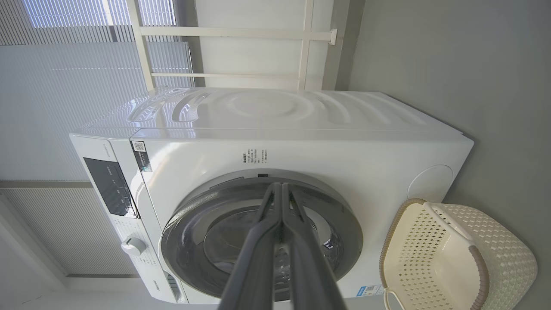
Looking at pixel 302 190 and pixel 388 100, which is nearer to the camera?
pixel 302 190

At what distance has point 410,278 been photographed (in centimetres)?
51.5

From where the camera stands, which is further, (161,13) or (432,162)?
(161,13)

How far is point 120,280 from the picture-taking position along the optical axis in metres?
1.851

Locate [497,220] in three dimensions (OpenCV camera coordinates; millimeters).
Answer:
(409, 121, 371)

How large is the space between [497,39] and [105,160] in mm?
776

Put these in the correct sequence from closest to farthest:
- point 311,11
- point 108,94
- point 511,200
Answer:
point 511,200
point 311,11
point 108,94

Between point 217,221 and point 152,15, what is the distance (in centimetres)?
108.3

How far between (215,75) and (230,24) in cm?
25.6

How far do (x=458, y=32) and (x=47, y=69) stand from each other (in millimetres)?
1785

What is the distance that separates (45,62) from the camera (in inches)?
41.61

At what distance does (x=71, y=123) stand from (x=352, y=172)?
161.8 cm

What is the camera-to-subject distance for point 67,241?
1.645 metres

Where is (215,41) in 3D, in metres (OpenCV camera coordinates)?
(-0.304, -0.568, 1.040)

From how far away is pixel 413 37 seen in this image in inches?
23.92

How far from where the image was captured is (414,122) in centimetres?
47.4

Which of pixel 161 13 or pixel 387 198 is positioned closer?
pixel 387 198

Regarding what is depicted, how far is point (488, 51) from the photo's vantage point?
391 millimetres

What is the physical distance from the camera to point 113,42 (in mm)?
1040

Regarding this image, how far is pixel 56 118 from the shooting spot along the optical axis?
1.197 m

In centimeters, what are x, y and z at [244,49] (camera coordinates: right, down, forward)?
(-16.3, -53.4, 106.5)

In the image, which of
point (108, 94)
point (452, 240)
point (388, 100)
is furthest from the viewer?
point (108, 94)

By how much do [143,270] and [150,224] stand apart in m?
0.196
